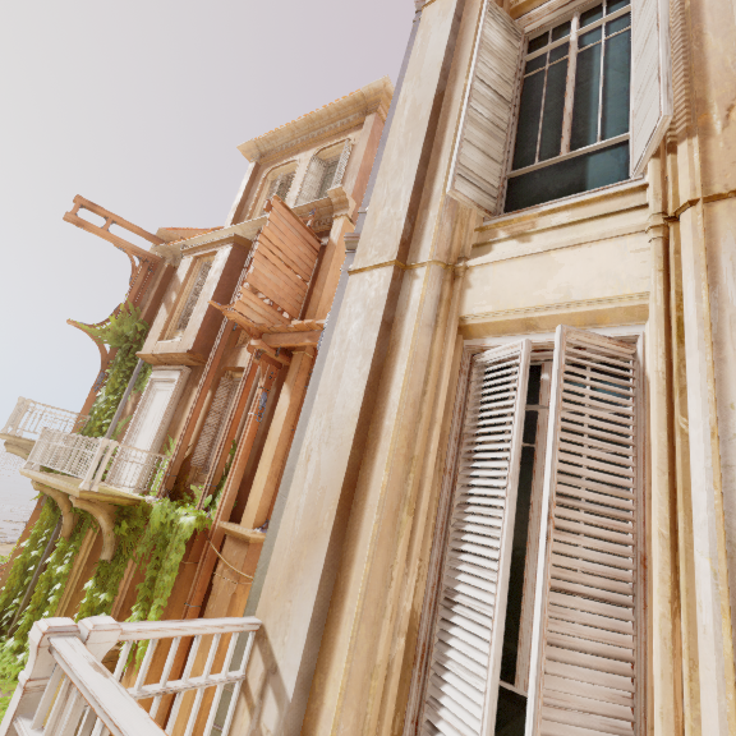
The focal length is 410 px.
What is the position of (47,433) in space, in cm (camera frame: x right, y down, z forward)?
(-842, 173, 1085)

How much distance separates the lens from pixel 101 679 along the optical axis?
1.60 m

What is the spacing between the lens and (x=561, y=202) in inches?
122

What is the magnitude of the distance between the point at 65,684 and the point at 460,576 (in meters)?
1.97

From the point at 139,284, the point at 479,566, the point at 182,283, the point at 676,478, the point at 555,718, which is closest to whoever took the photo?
the point at 555,718

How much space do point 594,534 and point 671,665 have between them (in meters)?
0.55

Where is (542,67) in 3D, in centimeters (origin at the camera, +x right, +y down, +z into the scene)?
(177, -305, 412)

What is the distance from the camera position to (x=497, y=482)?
2477 millimetres

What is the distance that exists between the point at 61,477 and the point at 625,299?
12911mm

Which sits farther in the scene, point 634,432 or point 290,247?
point 290,247

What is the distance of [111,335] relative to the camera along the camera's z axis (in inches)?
553

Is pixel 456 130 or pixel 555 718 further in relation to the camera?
pixel 456 130

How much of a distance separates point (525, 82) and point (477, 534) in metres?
4.40

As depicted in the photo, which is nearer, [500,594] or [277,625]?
[500,594]

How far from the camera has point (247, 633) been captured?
120 inches

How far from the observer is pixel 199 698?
2432mm

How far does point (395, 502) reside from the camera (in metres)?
2.67

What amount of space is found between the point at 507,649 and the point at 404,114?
4.70 meters

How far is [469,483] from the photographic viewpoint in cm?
266

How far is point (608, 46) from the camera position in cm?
370

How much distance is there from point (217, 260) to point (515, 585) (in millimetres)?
12576

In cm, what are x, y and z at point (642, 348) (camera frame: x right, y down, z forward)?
(159, -12, 236)

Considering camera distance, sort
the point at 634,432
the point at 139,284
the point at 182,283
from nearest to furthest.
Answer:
1. the point at 634,432
2. the point at 182,283
3. the point at 139,284
